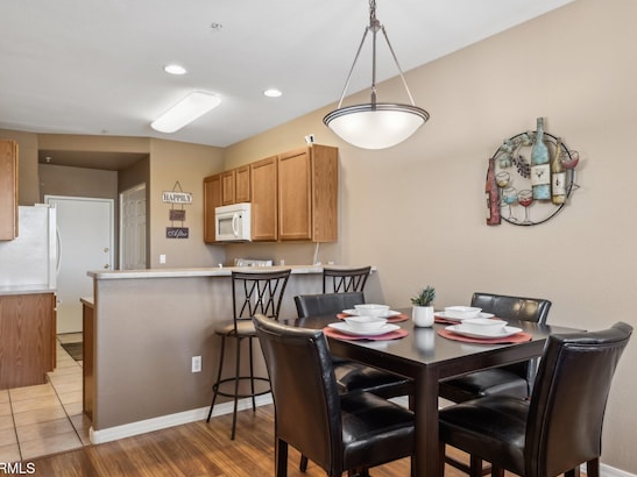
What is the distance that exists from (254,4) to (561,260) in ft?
7.43

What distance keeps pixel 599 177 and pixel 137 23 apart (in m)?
2.80

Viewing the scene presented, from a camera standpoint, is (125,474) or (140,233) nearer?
(125,474)

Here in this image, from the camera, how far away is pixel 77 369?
15.1 feet

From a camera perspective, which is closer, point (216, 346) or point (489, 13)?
point (489, 13)

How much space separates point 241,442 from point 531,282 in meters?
2.05

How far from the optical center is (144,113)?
15.2 feet

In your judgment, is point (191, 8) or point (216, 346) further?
point (216, 346)

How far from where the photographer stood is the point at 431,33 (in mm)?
2947

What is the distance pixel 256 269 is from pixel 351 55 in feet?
5.46

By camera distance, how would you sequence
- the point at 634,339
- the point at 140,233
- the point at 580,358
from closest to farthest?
1. the point at 580,358
2. the point at 634,339
3. the point at 140,233

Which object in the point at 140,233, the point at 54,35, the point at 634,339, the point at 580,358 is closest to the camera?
the point at 580,358

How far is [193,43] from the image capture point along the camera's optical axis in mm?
3065

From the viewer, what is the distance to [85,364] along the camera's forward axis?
3238mm

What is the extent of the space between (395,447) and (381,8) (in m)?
2.29

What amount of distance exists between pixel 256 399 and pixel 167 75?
8.62 ft

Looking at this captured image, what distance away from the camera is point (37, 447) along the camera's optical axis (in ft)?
9.13

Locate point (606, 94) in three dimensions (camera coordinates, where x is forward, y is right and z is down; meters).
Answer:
(2.43, 1.54, -0.77)

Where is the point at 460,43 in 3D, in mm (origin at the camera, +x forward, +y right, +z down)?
(3109, 966, -1324)

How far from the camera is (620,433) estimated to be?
7.81 feet

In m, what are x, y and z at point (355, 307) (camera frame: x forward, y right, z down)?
(2.48, 0.20, 0.38)

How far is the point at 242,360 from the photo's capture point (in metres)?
3.51

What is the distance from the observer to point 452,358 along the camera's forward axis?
1616mm
